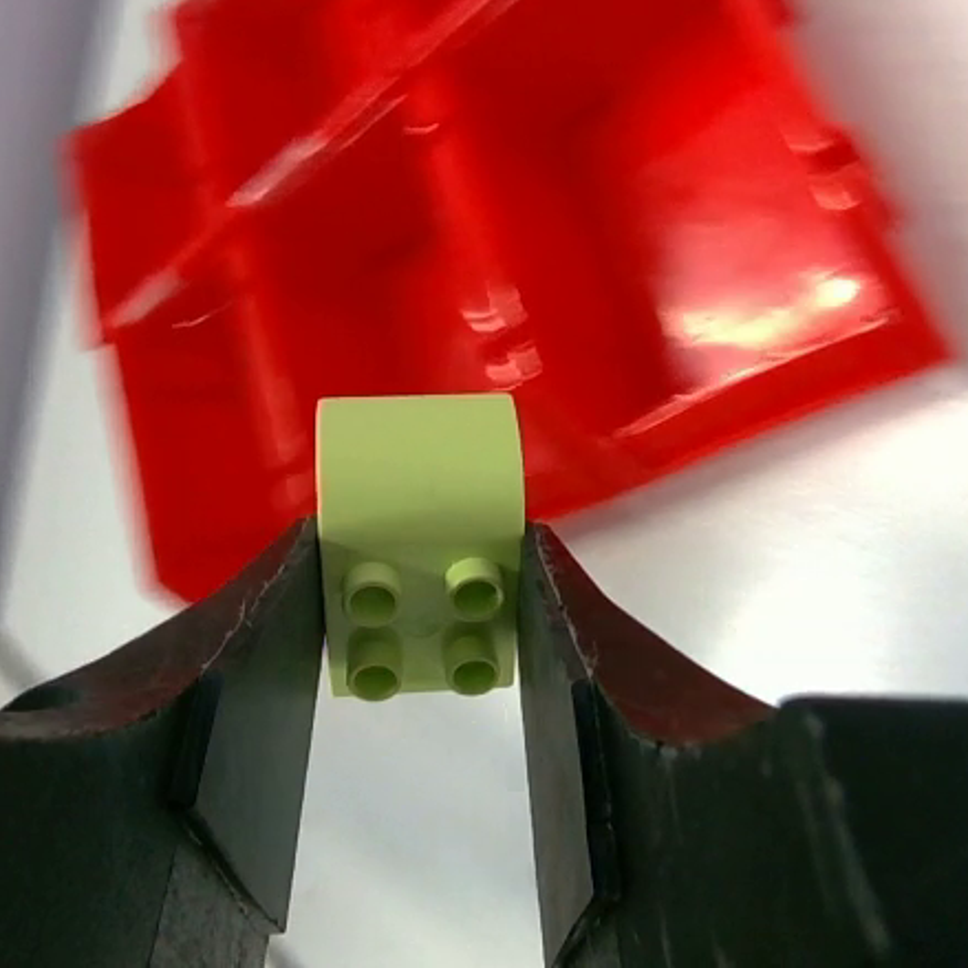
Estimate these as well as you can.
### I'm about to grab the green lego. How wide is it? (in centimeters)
3.0 centimetres

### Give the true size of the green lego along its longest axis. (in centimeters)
4.8 centimetres

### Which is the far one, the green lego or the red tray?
the red tray

